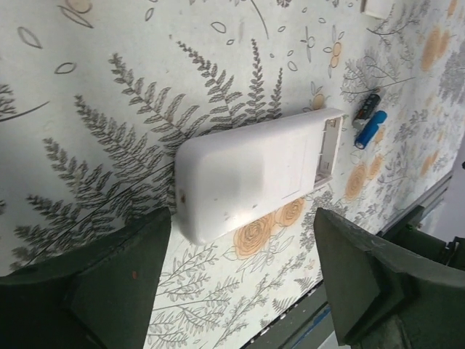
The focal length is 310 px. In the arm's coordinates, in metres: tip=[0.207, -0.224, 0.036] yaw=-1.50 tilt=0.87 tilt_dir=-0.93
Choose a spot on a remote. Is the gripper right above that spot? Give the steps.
Remote: at (256, 171)
Spot straight below the gripper: (226, 209)
Offset right in the image: about 0.020 m
Offset up in the image: about 0.014 m
Image right, in the arm's axes = (cos(yaw), sin(yaw)) = (cos(-1.50), sin(-1.50)) = (0.071, -0.997)
Image up, in the arm's axes = (-sin(yaw), cos(yaw)) = (0.997, 0.071)
Move = offset right * image right + offset up * image up = 0.020 * (0.071, -0.997) + 0.014 * (0.997, 0.071) = (0.015, -0.019) m
Goal = tip + move = (0.207, -0.224) + (0.015, -0.019) = (0.222, -0.243) m
Distance to move = sqrt(0.015^2 + (-0.019)^2) = 0.024 m
Lined up (within 0.02 m)? 0.024 >= 0.02, so no
